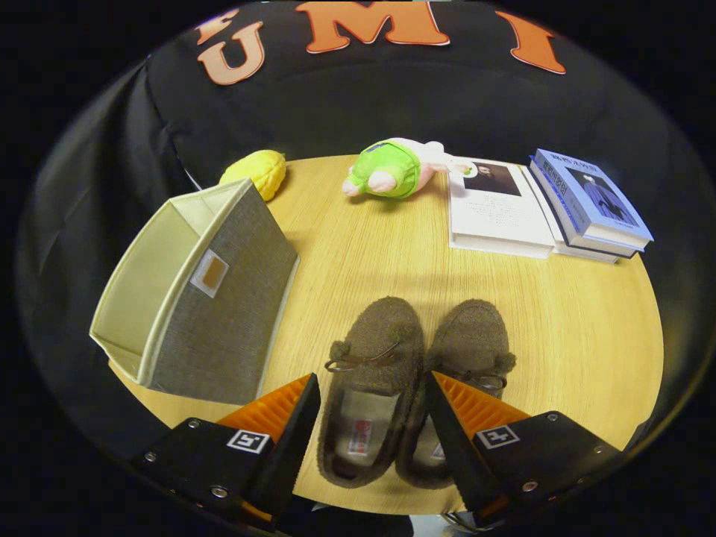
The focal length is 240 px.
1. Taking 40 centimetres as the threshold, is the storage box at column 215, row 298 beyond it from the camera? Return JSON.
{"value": false}
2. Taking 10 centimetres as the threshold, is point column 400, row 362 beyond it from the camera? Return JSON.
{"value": true}
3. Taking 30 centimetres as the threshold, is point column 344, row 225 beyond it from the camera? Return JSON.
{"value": true}
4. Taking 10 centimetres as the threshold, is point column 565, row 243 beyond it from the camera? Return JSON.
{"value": true}
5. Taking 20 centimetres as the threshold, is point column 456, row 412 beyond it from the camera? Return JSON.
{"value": false}
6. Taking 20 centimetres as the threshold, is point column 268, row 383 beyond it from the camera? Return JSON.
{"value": true}
